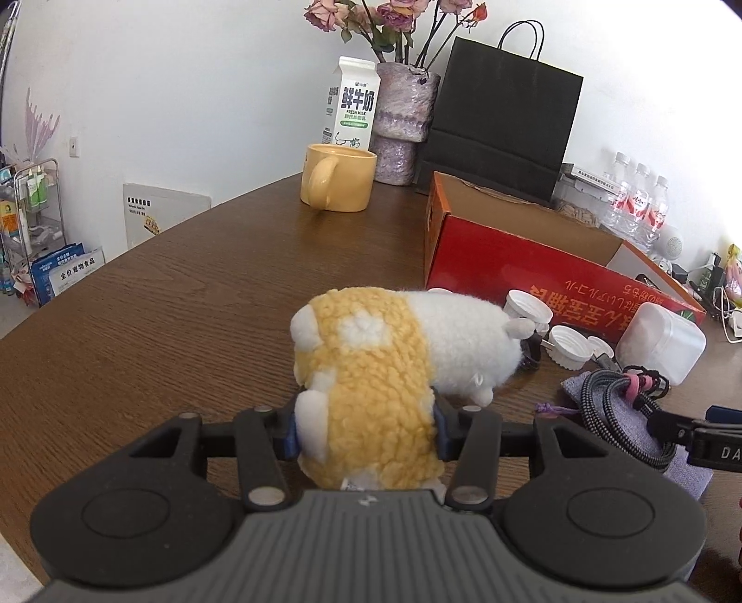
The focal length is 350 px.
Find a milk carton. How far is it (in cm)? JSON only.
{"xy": [354, 88], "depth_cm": 51.2}
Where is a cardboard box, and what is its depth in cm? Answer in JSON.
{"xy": [490, 243], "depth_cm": 25.8}
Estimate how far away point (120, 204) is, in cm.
97.5
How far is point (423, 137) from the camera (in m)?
0.59
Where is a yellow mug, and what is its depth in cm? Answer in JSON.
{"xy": [338, 174], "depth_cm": 40.5}
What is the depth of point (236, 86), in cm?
70.1
